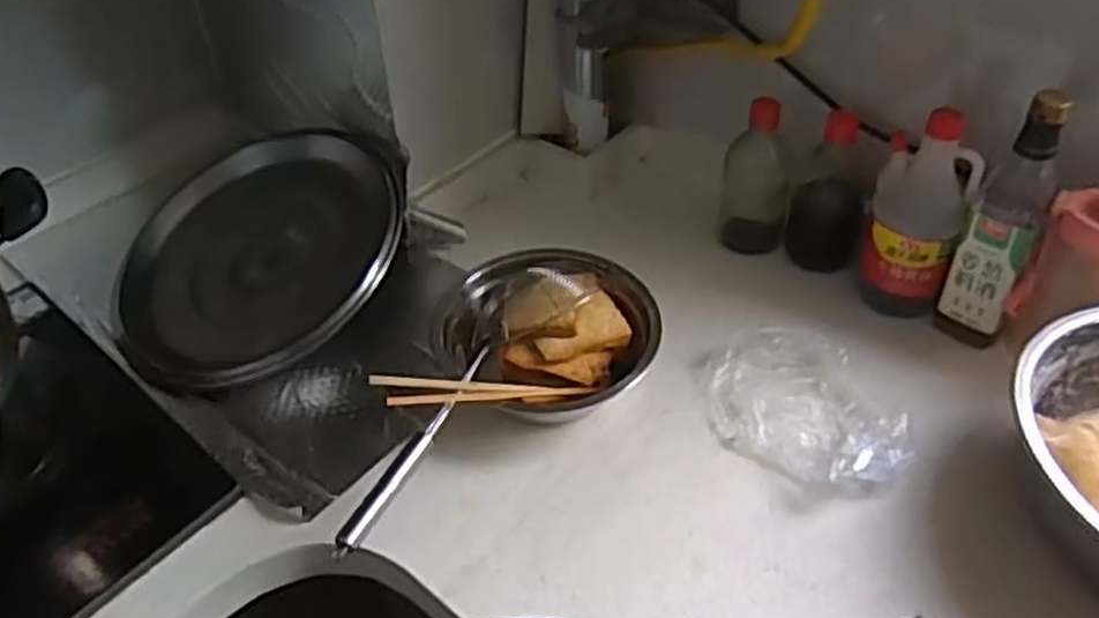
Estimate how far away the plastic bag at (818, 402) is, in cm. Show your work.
Edges: (702, 360), (910, 461)
Physical size ~ 21.5 cm
Size in the image = sqrt((910 - 702)**2 + (461 - 360)**2) = 231 px
Focal length ~ 860 px
Distance = focal length * physical size / size in the image = 860 * 21.5 / 231 = 80.0 cm
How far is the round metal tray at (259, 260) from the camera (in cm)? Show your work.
Edges: (134, 369), (381, 150)
Physical size ~ 36.9 cm
Size in the image = sqrt((381 - 134)**2 + (369 - 150)**2) = 330 px
Distance = focal length * physical size / size in the image = 860 * 36.9 / 330 = 96.2 cm
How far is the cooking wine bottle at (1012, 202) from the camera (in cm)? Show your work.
Edges: (1053, 89), (963, 341)
Physical size ~ 25.2 cm
Size in the image = sqrt((1053 - 963)**2 + (341 - 89)**2) = 268 px
Distance = focal length * physical size / size in the image = 860 * 25.2 / 268 = 80.9 cm
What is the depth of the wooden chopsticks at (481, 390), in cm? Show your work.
Edges: (367, 380), (594, 393)
Physical size ~ 20.3 cm
Size in the image = sqrt((594 - 367)**2 + (393 - 380)**2) = 227 px
Distance = focal length * physical size / size in the image = 860 * 20.3 / 227 = 76.9 cm
